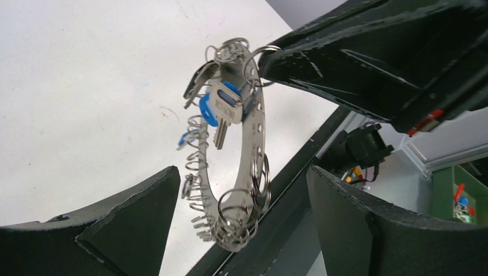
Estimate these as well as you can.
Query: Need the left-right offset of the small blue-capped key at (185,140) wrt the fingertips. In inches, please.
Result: 4.3 inches to the left
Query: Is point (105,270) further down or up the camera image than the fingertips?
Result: down
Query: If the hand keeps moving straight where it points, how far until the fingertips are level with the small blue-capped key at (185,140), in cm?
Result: 20.4 centimetres
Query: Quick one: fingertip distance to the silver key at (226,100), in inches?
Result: 1.8 inches
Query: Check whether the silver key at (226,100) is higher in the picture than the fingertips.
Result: yes
